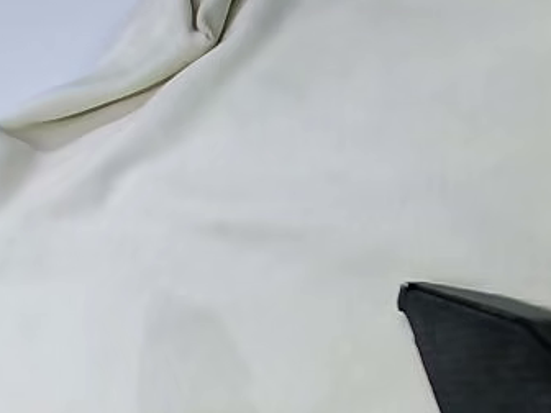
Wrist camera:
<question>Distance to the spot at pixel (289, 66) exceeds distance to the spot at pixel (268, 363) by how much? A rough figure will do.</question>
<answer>7 cm</answer>
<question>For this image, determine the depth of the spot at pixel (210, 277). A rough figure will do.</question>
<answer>17 cm</answer>
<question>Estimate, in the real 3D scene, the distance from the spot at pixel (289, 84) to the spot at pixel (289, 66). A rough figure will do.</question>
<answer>1 cm</answer>
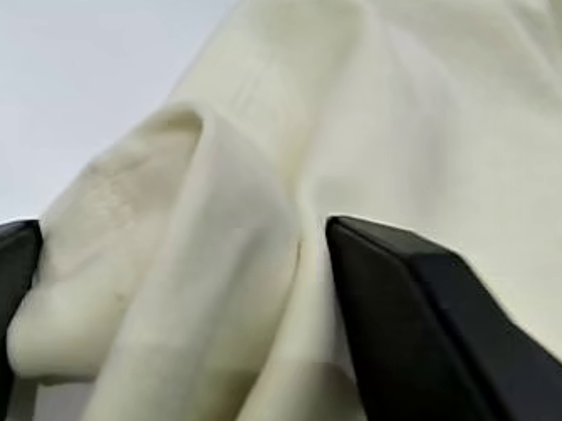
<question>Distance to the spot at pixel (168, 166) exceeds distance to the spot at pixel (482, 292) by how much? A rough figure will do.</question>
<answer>3 cm</answer>
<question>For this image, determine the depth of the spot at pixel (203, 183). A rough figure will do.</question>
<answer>9 cm</answer>
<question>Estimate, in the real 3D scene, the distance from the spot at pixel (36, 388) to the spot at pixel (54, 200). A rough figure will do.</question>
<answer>4 cm</answer>
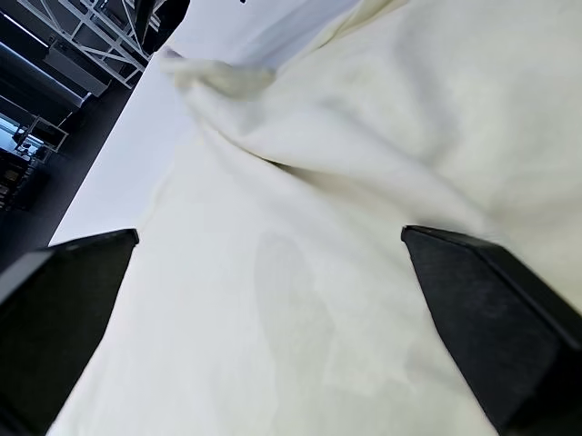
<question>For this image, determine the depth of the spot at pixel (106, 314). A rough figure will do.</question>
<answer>8 cm</answer>
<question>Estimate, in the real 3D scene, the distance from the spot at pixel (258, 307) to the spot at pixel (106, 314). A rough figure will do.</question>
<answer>7 cm</answer>
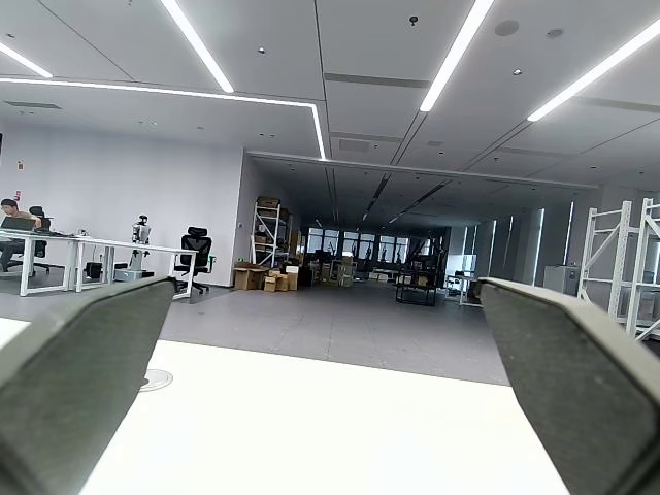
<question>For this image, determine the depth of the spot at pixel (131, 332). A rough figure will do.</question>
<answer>7 cm</answer>
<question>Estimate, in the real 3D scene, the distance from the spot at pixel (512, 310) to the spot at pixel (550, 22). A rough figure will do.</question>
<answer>290 cm</answer>
